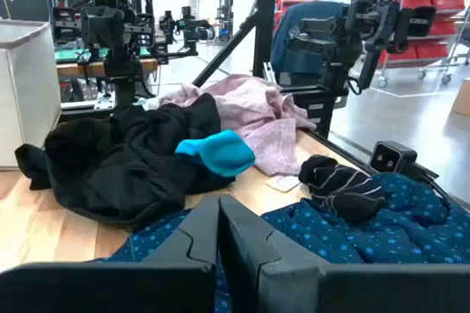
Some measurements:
(1) Moving sideways, through which edge could the black garment near (345, 190) leave the frame after the shorter trip: right or left?
Solution: right
(2) To push the black garment near (345, 190) off the farther of the photo's left and right edges, which side of it do I poke, left or right?
Solution: right
